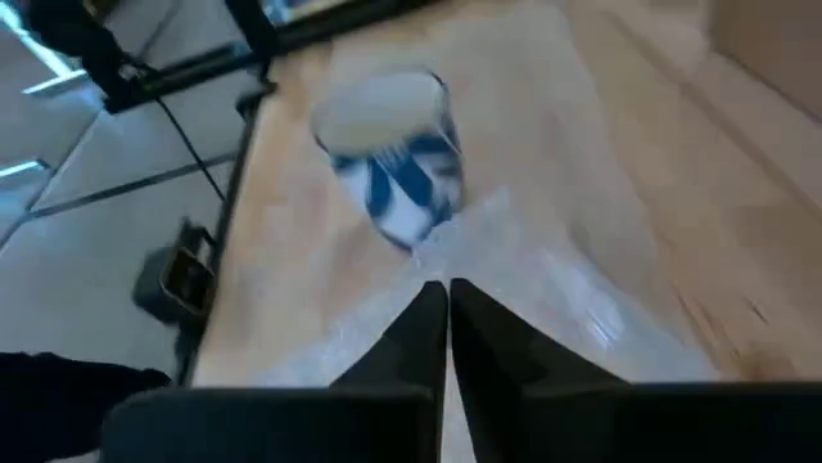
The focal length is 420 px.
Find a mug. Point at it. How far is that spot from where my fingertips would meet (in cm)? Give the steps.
Where the fingertips would meet: pixel (450, 304), depth ~ 10.9 cm
Mug: pixel (383, 122), depth ~ 24.3 cm
Ahead = object depth - fingertip depth = 24.3 - 10.9 = 13.4 cm
Right of the fingertips ~ -2.6 cm
Down from the fingertips ~ -8.2 cm
Distance = sqrt(ahead**2 + right**2 + down**2) = sqrt(13.4**2 + (-2.6)**2 + (-8.2)**2) = 15.9 cm
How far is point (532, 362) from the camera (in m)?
0.066
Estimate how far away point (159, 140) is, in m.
2.267
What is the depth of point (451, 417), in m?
0.229
